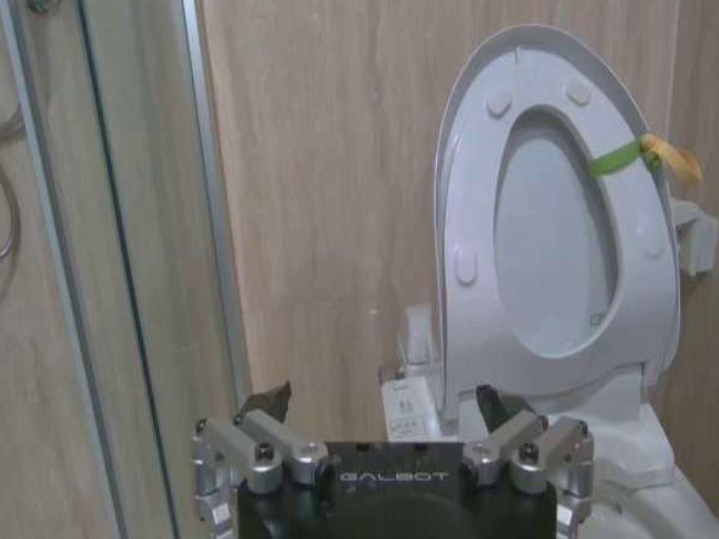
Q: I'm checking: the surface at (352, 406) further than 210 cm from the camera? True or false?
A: False.
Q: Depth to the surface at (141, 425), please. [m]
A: Roughly 0.994 m.
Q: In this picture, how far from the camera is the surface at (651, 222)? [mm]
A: Roughly 607 mm.
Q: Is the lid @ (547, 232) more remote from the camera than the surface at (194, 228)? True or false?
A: False.
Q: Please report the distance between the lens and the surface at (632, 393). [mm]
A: Roughly 665 mm.
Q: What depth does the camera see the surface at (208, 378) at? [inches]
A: Roughly 33.4 in.
